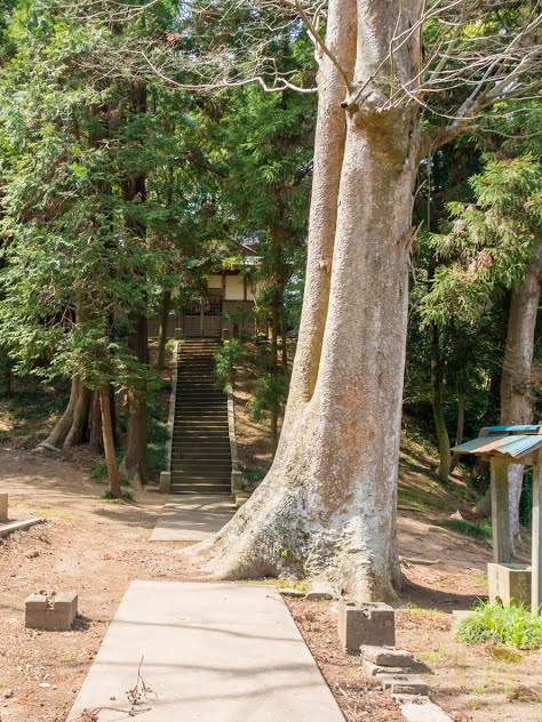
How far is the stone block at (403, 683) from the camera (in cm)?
478.1
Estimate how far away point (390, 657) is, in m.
5.17
